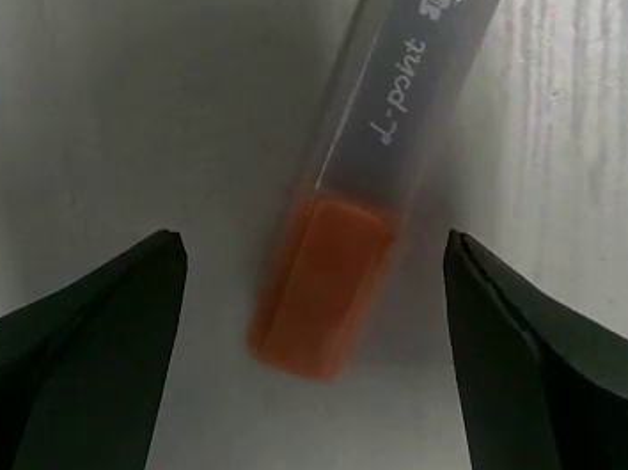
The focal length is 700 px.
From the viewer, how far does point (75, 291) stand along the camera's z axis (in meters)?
0.11

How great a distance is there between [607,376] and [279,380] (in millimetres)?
109

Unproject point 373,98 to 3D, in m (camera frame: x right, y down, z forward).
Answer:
(0.012, -0.027, 0.133)

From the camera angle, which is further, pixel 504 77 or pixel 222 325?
pixel 222 325

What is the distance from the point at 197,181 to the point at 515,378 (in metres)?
0.09

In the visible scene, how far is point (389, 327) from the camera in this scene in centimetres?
16.5

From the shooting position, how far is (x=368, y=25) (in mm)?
131

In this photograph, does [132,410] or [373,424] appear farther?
[373,424]

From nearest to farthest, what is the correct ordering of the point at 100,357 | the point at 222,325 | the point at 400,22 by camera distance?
the point at 100,357 < the point at 400,22 < the point at 222,325

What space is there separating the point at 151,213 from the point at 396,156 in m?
0.06

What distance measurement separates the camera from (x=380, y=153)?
0.14 metres

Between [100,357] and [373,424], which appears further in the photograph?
[373,424]

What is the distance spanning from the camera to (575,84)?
0.14 m

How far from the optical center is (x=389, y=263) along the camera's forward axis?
0.16 meters

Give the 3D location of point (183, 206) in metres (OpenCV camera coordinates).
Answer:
(-0.029, -0.007, 0.159)

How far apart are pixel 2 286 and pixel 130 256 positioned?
0.201ft

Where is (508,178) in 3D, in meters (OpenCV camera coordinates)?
(0.042, -0.012, 0.148)

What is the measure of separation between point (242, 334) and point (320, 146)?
5.4 centimetres

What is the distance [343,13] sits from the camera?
0.454 feet

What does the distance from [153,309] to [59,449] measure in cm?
4.2

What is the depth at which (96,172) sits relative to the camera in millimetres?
158

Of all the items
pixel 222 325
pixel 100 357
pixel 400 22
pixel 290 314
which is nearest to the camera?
pixel 100 357

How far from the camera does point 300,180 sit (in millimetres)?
153
